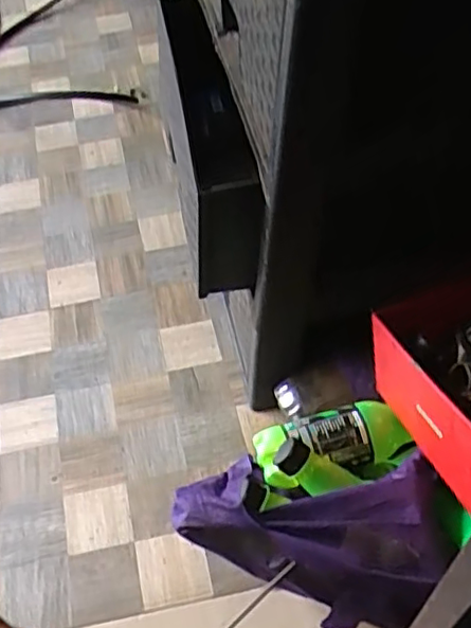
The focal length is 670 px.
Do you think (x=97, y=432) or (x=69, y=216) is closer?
(x=97, y=432)

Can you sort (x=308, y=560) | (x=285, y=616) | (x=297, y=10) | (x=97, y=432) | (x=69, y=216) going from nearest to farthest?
(x=297, y=10), (x=308, y=560), (x=285, y=616), (x=97, y=432), (x=69, y=216)

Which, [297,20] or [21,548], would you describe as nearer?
[297,20]

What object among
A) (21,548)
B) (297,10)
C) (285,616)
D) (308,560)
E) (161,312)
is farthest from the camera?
(161,312)

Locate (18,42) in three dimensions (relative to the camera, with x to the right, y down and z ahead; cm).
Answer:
(-36.8, -45.5, 116.2)

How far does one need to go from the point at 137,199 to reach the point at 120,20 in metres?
0.45

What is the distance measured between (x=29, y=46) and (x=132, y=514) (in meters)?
0.87

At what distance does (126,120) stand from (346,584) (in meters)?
0.82

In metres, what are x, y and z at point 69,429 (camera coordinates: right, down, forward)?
(-0.181, 0.126, 0.714)

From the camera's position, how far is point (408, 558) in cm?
47.4

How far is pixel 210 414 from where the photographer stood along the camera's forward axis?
2.361ft

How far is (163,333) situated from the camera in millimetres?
800

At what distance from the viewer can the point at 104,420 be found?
0.72 metres

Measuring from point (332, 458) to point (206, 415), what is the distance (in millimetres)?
192

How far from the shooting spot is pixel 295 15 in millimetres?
402

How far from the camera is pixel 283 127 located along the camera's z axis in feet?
1.51

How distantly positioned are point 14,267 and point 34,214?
3.94 inches

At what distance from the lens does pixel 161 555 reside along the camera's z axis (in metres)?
0.62

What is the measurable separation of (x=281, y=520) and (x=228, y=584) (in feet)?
0.49

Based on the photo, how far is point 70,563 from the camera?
2.029 ft

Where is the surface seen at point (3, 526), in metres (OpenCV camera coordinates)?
(-0.233, 0.214, 0.647)

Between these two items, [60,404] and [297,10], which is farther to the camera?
[60,404]

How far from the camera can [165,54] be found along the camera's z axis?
68.5cm
